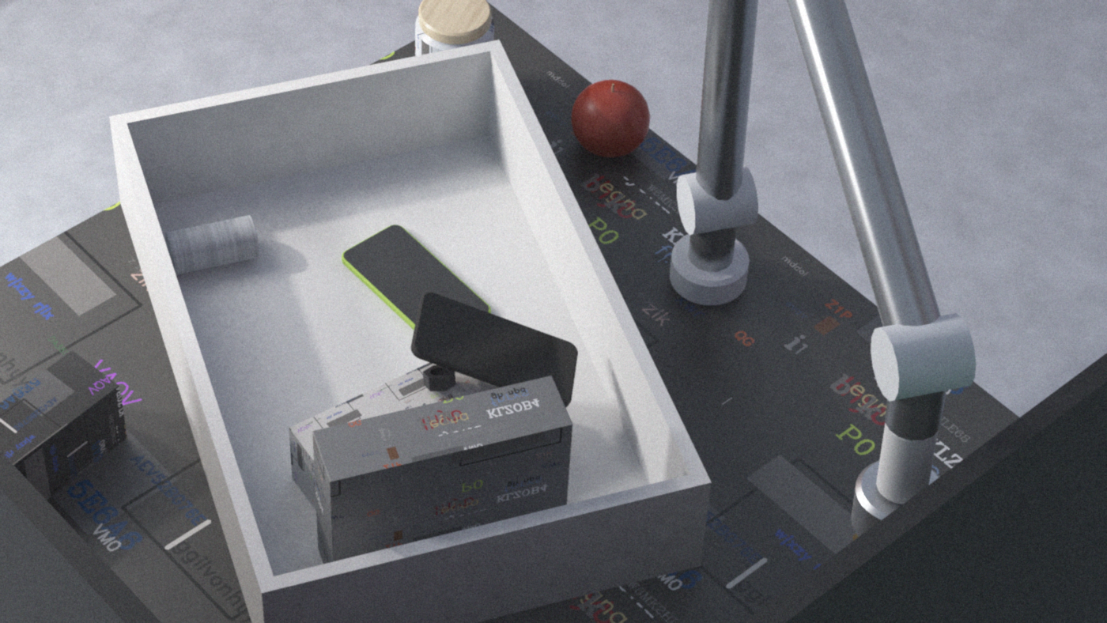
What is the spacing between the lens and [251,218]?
8.250 ft

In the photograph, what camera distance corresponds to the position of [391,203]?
2595 mm

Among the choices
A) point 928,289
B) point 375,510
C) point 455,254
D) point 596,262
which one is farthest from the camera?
point 455,254

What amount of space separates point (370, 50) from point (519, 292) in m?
1.263

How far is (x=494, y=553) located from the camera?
2.185 m

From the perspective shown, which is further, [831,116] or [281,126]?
[281,126]

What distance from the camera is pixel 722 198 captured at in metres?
2.430

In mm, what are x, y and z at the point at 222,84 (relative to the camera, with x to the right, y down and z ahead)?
(-472, -323, 3645)

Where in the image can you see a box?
[62, 423]

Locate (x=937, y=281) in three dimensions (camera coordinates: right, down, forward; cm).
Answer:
(51.6, -4.1, 343.4)

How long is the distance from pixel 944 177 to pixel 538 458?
1505 mm

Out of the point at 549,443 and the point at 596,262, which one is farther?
the point at 596,262

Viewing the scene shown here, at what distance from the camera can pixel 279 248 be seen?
254.6 centimetres

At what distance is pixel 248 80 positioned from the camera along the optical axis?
11.986ft

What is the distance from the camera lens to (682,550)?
2276 millimetres

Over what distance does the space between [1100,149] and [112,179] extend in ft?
4.544

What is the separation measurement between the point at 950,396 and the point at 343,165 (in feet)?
2.182

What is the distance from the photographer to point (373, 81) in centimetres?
255.9
